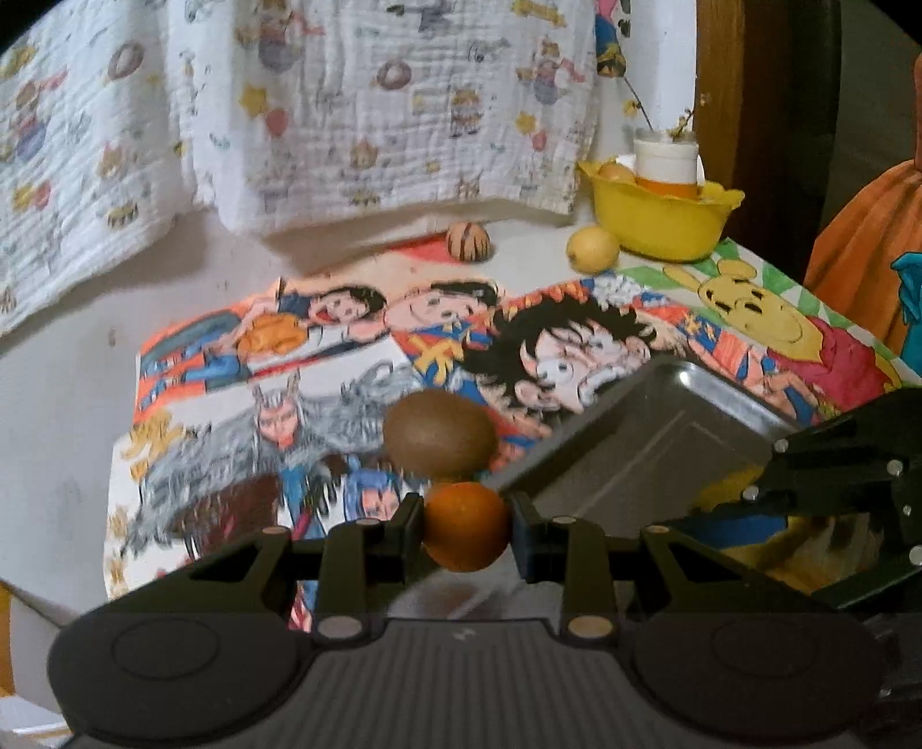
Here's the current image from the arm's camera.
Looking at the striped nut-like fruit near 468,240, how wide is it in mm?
50
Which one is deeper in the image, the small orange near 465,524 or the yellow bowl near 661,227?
yellow bowl
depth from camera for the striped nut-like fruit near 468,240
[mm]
458
